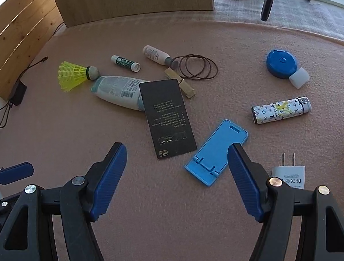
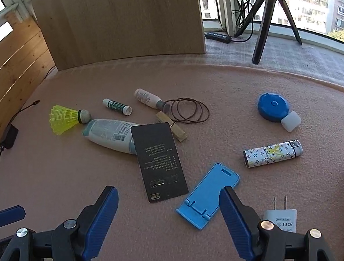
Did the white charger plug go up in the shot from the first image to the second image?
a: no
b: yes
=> a
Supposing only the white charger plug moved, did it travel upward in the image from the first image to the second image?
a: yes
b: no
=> b
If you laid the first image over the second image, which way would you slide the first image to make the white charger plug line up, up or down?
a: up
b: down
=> b
